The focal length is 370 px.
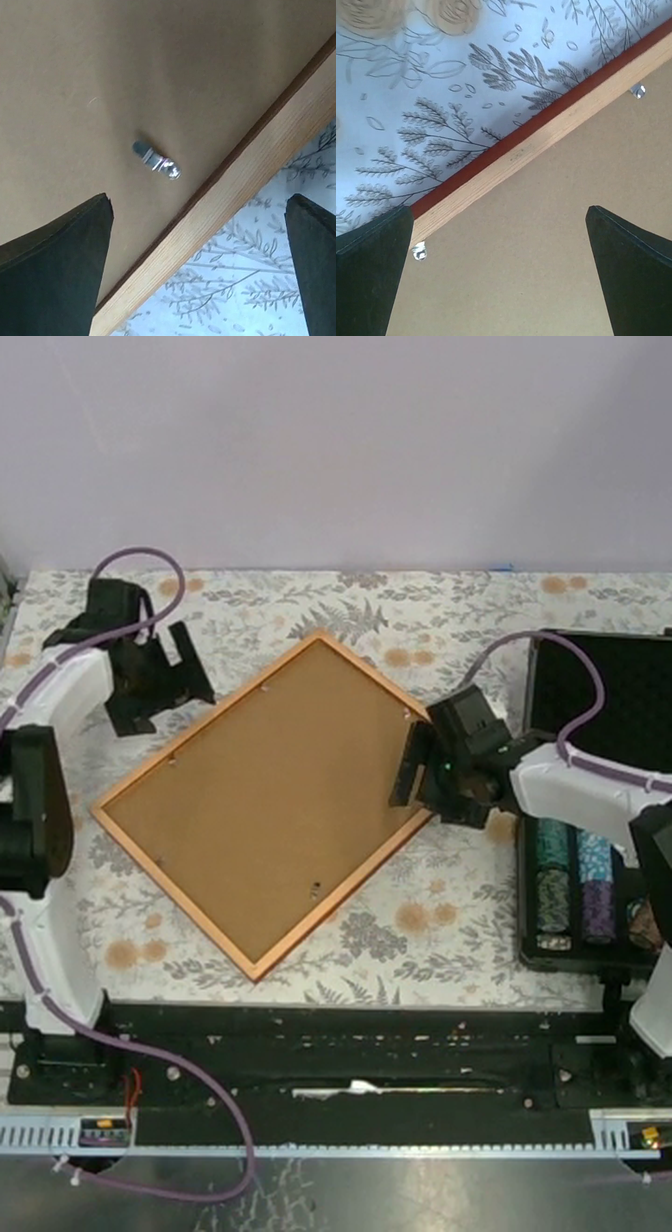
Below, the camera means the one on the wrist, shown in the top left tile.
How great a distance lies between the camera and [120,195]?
18.4 centimetres

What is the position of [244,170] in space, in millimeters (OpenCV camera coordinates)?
(31, 1, 149)

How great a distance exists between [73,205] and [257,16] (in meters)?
0.133

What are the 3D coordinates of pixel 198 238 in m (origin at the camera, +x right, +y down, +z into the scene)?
(0.015, 0.033, 0.176)

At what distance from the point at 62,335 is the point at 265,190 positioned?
0.309ft

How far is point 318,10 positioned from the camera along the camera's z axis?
0.371 feet

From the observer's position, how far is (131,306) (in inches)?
8.60

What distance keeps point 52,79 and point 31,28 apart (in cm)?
2.3

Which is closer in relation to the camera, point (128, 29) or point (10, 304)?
point (10, 304)

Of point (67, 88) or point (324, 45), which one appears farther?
point (67, 88)

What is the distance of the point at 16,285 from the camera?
7.7 cm

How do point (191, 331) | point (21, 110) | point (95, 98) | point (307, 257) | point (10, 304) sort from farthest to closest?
point (191, 331) → point (21, 110) → point (95, 98) → point (307, 257) → point (10, 304)

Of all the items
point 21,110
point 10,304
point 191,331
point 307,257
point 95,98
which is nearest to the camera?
point 10,304

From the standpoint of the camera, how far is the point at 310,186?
146mm

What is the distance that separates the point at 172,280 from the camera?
207 mm

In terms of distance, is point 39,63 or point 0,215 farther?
point 0,215

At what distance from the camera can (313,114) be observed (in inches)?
4.98

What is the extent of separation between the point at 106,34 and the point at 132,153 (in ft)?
0.168

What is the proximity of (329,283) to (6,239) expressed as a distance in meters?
0.205

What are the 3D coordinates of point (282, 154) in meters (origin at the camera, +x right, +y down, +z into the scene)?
(0.044, -0.005, 0.139)

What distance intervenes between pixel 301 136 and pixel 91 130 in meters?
0.093

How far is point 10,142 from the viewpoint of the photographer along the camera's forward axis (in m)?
0.200

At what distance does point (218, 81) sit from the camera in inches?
5.42
